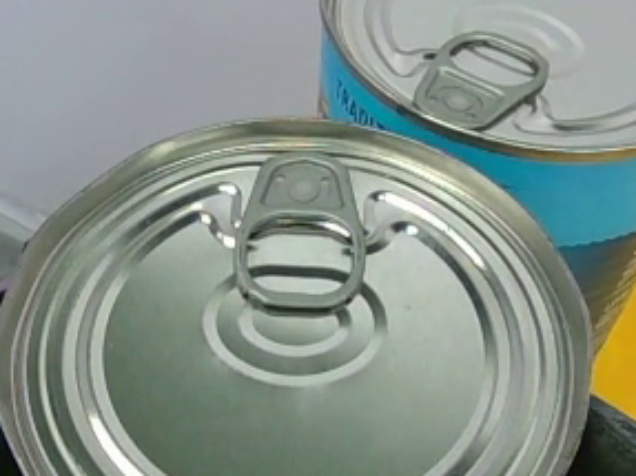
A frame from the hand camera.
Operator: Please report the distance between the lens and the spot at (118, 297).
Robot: 12.2 centimetres
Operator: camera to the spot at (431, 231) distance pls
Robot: 12.7 centimetres
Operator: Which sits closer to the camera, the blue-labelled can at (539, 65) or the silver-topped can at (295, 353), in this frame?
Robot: The silver-topped can
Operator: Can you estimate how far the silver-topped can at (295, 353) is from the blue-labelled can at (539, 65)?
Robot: 8.5 centimetres
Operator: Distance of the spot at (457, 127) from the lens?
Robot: 15.4 centimetres
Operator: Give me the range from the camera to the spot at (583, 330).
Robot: 11.9 centimetres
